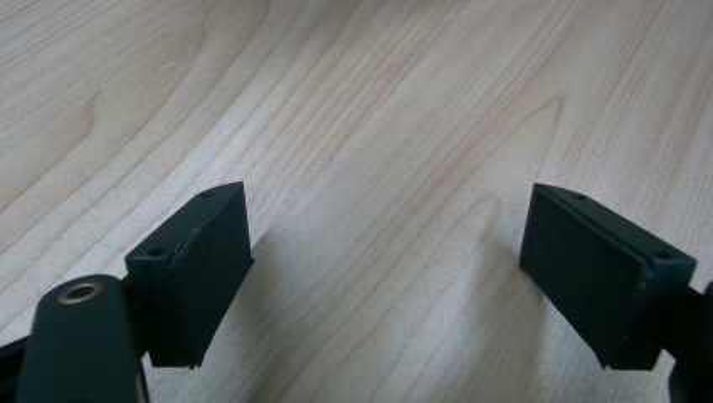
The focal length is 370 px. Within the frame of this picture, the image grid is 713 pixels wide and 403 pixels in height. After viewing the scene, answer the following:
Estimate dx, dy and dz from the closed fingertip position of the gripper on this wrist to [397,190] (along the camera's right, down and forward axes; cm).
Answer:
(0.2, -1.0, 0.0)

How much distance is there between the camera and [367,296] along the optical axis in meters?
0.098

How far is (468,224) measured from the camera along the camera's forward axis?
10.8cm

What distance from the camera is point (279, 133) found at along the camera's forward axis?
122 mm

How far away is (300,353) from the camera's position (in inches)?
3.63

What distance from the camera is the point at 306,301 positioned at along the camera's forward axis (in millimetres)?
98

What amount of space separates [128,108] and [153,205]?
0.042 metres

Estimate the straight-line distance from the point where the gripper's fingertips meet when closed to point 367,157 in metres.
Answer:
0.023

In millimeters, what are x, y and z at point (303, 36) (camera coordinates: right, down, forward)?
(-20, -65, 142)

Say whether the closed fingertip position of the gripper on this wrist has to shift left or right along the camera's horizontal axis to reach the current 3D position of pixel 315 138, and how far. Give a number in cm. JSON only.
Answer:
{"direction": "left", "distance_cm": 2.4}

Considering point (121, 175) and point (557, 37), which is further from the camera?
point (557, 37)

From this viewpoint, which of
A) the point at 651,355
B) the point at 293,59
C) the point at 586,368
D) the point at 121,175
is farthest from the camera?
the point at 293,59

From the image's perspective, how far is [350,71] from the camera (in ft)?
0.441

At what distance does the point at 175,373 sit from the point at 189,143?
0.070m

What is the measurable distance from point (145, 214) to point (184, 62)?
0.062 meters

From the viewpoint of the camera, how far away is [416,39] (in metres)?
0.142

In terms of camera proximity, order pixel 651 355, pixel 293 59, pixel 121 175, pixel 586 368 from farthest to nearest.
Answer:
pixel 293 59, pixel 121 175, pixel 586 368, pixel 651 355

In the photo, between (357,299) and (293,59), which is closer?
(357,299)

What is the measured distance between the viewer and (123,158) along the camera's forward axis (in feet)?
0.388

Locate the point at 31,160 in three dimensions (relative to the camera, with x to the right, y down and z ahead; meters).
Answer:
(-0.106, -0.013, 0.118)

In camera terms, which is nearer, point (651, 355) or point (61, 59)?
point (651, 355)

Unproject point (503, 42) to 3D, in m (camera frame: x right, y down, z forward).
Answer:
(0.058, -0.062, 0.141)

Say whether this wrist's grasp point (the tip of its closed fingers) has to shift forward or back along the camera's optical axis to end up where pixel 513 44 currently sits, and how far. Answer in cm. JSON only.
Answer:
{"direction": "forward", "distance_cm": 2.8}

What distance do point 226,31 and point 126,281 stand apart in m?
0.115

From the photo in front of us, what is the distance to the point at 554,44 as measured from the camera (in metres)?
0.141

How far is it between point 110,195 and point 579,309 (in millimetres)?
130

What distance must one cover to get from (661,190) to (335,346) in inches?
4.33
